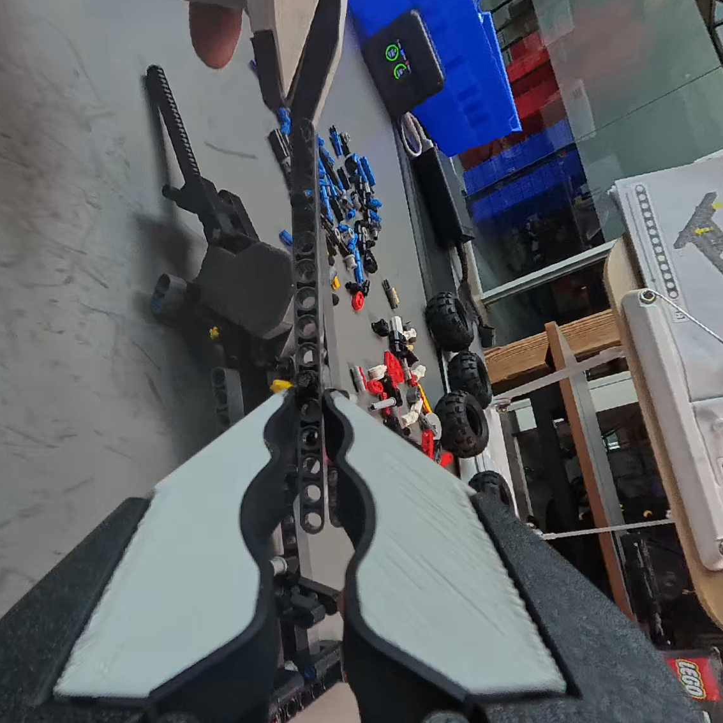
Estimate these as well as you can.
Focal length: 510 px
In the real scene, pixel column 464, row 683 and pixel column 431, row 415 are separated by 14 inches, point to point.
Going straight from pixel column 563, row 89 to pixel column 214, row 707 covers 212 inches.
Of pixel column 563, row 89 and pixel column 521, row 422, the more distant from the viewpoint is pixel column 563, row 89.
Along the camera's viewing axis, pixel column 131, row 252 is 8 inches out.
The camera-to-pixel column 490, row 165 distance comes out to 201 inches.
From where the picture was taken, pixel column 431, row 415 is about 16 inches away.
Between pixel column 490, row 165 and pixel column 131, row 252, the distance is 209 inches.
